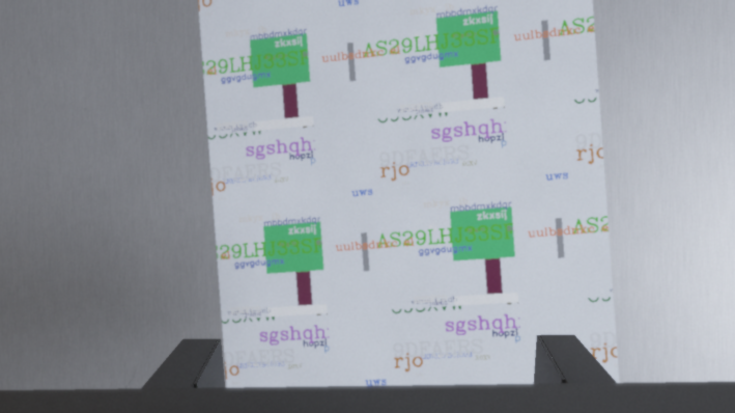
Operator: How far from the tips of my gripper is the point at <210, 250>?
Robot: about 23.3 cm
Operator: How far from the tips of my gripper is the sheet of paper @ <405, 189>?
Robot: about 20.5 cm
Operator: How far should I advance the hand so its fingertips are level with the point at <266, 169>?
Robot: about 21.8 cm
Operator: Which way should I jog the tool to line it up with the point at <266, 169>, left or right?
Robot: left
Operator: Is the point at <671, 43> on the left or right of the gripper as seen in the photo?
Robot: right
